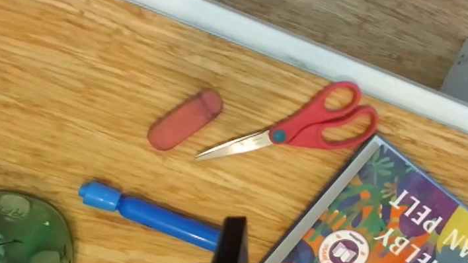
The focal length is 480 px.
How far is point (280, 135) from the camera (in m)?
0.35
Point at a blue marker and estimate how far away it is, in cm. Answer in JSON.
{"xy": [100, 195], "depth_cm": 35.2}
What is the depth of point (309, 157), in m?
0.37
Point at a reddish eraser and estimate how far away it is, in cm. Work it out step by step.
Location: (194, 113)
Opposite edges: (150, 144), (219, 96)
Span in pixels = sqrt((219 - 150)^2 + (144 - 96)^2) = 84 px
Real span ≈ 5.9 cm
Distance from the camera = focal length * real span / span in pixels = 480 * 5.9 / 84 = 33.7 cm
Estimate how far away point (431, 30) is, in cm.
106.6
